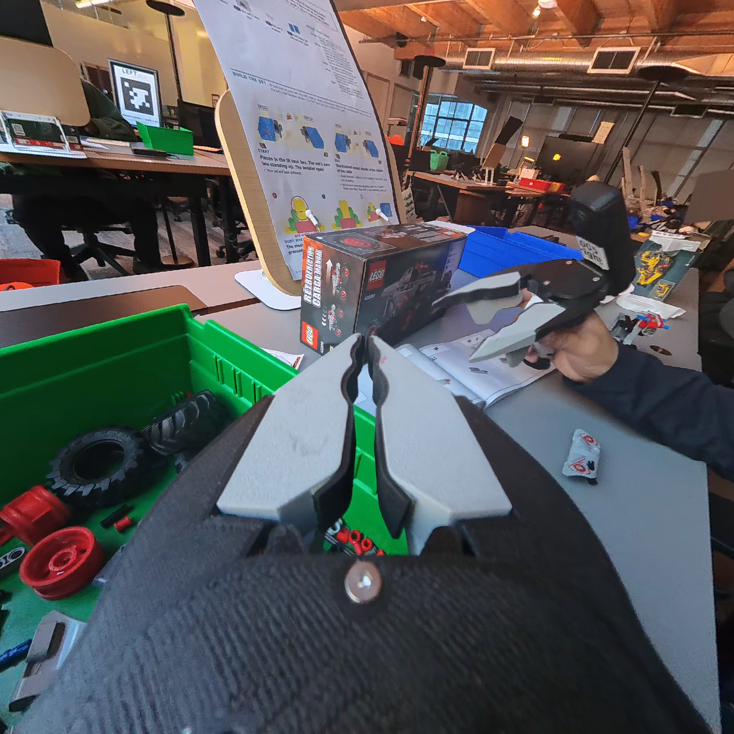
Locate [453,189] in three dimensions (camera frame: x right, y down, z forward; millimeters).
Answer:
(963, -1967, 3411)

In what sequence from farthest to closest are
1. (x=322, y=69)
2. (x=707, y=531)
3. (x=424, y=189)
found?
(x=424, y=189)
(x=322, y=69)
(x=707, y=531)

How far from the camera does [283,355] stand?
1.289 ft

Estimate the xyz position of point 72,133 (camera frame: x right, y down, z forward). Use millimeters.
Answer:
(-1106, -877, 1157)

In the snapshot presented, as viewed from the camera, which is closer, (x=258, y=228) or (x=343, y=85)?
(x=258, y=228)

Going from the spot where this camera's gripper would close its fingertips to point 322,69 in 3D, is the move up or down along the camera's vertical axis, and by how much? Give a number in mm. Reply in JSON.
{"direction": "up", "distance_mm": 424}

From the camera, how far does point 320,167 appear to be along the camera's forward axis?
1.423 ft

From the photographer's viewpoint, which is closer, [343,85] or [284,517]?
[284,517]

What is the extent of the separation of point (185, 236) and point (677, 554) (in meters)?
3.423

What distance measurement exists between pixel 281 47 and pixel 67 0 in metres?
6.832

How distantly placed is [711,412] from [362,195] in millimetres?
534

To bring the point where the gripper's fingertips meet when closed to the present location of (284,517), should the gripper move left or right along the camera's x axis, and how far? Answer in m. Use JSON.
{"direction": "left", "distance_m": 0.017}

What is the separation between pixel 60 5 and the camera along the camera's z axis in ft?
13.103

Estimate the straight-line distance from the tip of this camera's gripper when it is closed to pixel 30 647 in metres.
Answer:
0.228

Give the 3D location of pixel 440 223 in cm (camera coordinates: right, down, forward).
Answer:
(12.9, -25.2, 54.1)

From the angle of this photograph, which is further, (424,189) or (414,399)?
(424,189)

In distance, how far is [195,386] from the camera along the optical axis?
0.936 ft

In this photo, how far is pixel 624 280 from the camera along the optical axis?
1.014ft

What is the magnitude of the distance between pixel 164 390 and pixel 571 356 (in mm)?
423

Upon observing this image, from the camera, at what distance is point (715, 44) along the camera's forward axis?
4.551 metres

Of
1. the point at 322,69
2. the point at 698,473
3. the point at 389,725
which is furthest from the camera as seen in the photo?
the point at 322,69

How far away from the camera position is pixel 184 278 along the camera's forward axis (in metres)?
0.528

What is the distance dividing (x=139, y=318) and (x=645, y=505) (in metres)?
0.468

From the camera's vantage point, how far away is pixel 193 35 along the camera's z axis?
436.6cm

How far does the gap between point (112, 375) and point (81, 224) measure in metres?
2.025

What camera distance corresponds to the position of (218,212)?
2079mm

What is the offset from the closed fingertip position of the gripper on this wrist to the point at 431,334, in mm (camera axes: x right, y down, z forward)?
(104, -38, 349)
